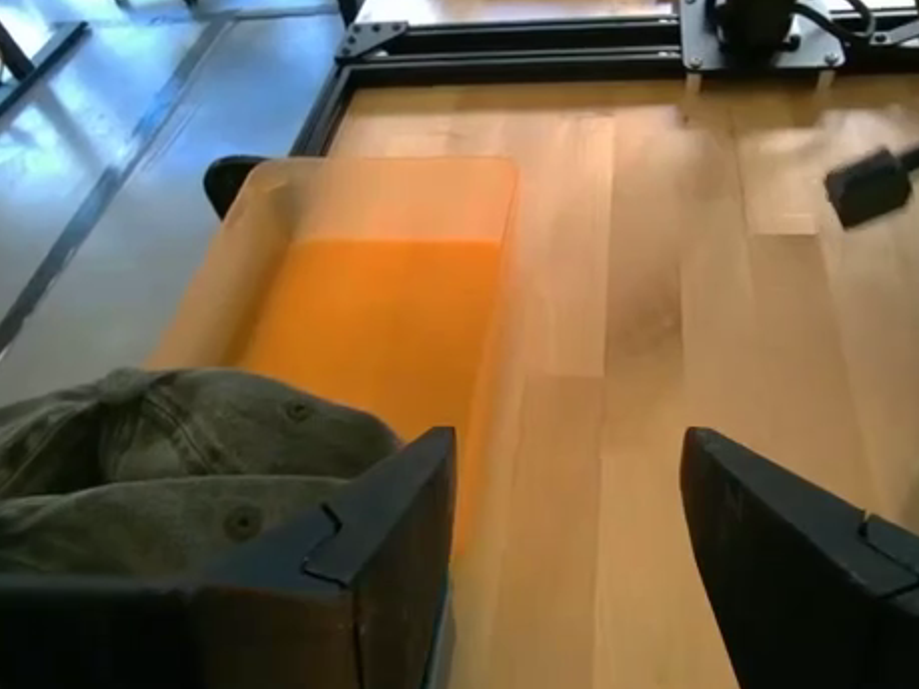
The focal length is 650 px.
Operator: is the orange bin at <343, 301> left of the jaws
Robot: yes
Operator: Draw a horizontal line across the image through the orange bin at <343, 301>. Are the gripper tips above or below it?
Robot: below
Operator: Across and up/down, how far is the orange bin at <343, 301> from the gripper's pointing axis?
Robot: 0.12 m left and 0.07 m down
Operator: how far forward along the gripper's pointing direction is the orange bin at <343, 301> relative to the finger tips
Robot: 0.33 m
